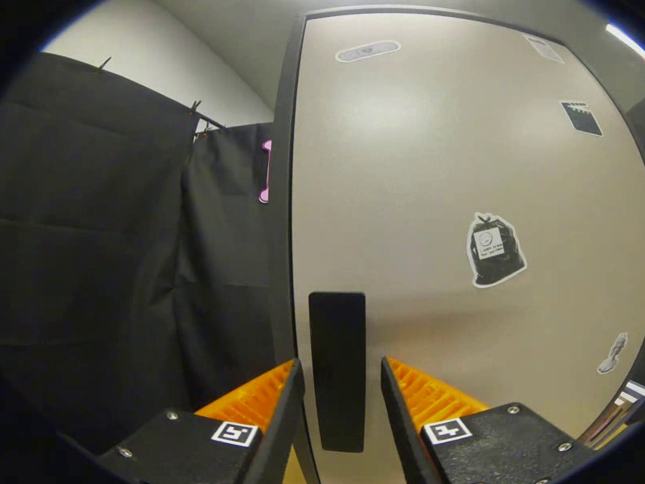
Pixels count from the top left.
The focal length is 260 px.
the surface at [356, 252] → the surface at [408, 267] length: 3.4 centimeters.
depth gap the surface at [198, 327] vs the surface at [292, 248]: 72.5 centimeters.
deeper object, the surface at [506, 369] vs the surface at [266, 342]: The surface at [266, 342].
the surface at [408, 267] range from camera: 15.4 centimeters.
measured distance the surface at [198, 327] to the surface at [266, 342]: 27.4 centimeters.
